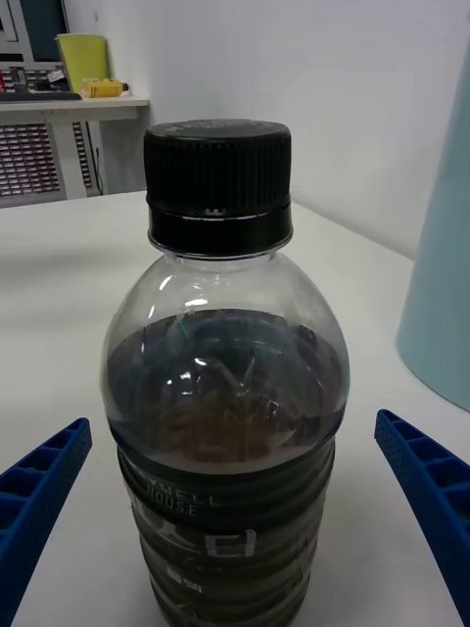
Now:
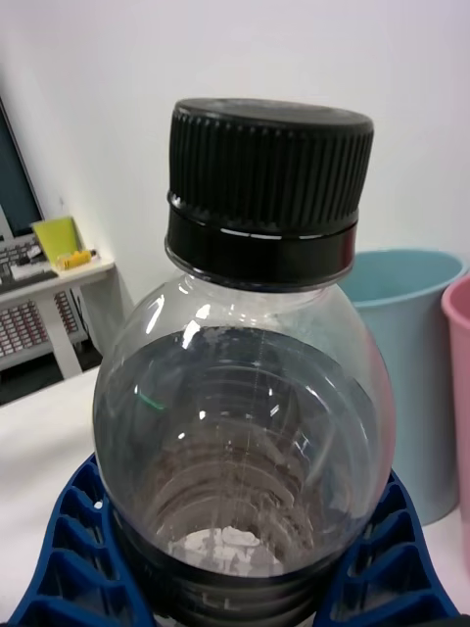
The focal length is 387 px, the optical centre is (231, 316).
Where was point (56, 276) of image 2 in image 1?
[78, 99]
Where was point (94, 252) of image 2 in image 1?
[126, 87]
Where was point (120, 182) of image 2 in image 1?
out of view
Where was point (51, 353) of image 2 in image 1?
hidden
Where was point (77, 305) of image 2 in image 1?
[95, 158]
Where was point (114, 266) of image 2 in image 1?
[147, 104]
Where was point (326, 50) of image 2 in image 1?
out of view
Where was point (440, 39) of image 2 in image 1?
out of view
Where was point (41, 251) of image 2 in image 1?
[64, 76]
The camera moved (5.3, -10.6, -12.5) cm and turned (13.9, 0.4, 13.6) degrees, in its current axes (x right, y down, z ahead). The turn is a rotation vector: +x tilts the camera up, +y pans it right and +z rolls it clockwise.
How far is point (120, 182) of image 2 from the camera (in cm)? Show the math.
In image 1: out of view, so can't triangulate
Depth by eye ≈ 114.1 cm
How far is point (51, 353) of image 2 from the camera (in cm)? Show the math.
In image 1: hidden, so can't triangulate
Depth by eye ≈ 322.1 cm
